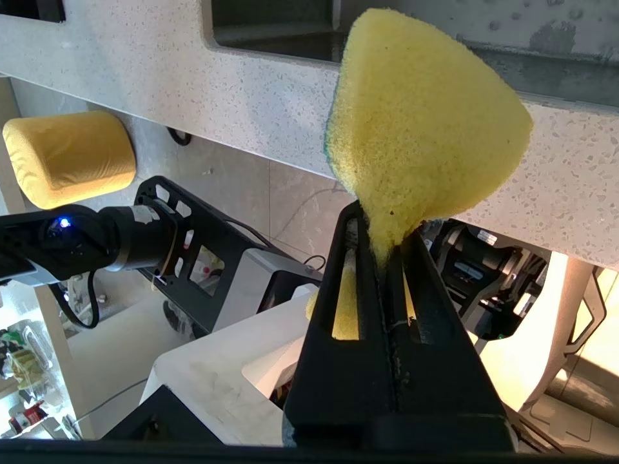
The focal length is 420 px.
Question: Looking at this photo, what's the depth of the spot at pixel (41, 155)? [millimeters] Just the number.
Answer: 1824

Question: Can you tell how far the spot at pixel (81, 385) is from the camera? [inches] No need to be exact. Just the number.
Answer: 57

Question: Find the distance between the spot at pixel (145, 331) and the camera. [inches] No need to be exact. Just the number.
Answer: 73

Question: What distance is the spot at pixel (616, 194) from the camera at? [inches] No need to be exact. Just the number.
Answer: 10

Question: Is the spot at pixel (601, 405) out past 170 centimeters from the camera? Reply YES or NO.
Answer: NO

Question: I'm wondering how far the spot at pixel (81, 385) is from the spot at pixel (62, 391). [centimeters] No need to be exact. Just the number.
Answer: 8

